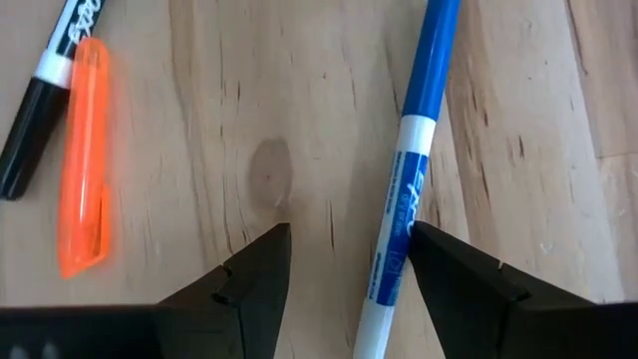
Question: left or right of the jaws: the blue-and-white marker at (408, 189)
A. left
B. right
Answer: B. right

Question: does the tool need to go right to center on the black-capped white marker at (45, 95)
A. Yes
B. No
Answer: B. No

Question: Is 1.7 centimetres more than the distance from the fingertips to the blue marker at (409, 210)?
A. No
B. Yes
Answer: A. No

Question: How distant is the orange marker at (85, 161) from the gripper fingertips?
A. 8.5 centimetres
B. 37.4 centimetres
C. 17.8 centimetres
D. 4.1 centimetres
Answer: A. 8.5 centimetres

